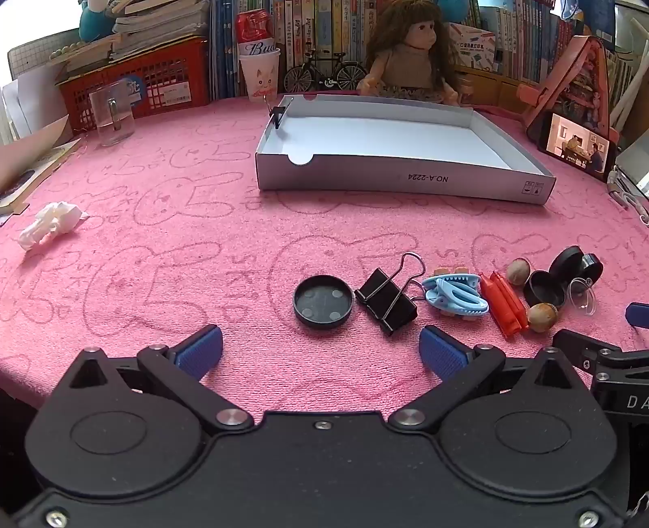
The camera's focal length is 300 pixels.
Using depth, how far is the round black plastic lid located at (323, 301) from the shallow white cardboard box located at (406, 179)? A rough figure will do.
0.14 meters.

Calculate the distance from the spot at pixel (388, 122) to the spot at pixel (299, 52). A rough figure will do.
0.29 meters.

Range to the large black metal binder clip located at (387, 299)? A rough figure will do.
0.17 meters.

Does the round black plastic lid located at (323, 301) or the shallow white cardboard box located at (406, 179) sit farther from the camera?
The shallow white cardboard box.

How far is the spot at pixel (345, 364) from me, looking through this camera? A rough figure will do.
0.15 meters.

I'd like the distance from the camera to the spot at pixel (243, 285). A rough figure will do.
0.19 meters.

